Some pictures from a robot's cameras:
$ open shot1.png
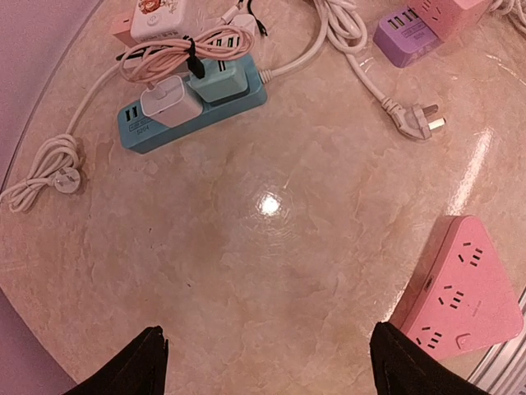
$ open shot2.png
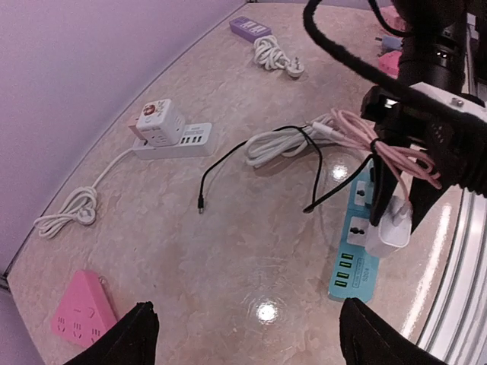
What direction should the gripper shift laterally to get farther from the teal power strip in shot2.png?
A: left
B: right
A
